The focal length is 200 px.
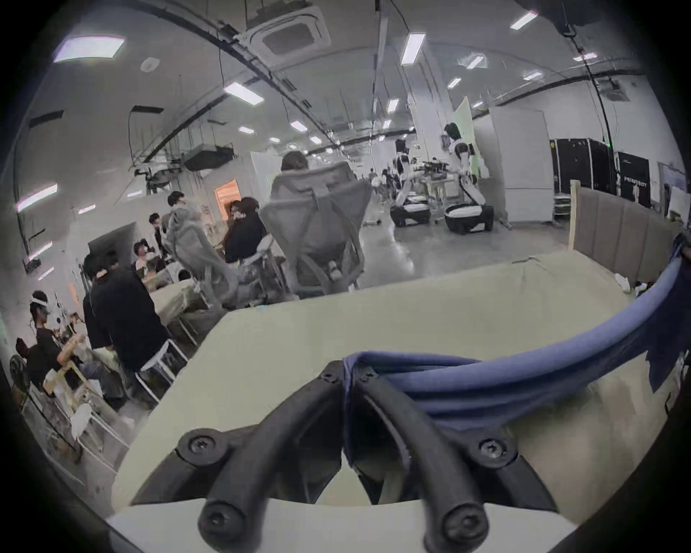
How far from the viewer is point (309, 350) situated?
0.609 meters

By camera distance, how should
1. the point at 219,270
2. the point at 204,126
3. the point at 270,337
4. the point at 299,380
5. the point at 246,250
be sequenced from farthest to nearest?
the point at 204,126 > the point at 246,250 > the point at 219,270 > the point at 270,337 > the point at 299,380

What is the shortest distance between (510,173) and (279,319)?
3.228 m

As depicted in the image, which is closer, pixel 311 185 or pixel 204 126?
pixel 311 185

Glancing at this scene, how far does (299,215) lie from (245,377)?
63.6 centimetres

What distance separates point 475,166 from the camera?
253.9cm

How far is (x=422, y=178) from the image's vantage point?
2.965 meters

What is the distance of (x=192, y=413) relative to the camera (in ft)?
1.377

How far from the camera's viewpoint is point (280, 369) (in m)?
0.558

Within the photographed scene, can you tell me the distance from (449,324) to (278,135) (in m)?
7.657

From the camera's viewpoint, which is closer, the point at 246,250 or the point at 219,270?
the point at 219,270

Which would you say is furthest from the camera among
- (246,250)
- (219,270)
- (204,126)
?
(204,126)

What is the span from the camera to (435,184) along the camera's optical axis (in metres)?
3.057

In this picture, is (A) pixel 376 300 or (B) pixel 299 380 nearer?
(B) pixel 299 380

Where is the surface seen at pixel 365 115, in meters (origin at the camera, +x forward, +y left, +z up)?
(5.668, -0.662, 5.650)

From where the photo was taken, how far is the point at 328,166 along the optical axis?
75.2 cm

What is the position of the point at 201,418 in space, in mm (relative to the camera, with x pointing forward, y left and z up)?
(405, 425, -415)

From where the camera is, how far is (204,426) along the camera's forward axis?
0.378m

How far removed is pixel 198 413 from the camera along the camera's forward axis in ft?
1.383

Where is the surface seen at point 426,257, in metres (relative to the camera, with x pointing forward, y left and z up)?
(2.138, -0.886, 0.211)

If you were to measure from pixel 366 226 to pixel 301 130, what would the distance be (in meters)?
4.885

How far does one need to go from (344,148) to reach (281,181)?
6775 mm

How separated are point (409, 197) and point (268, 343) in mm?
3731
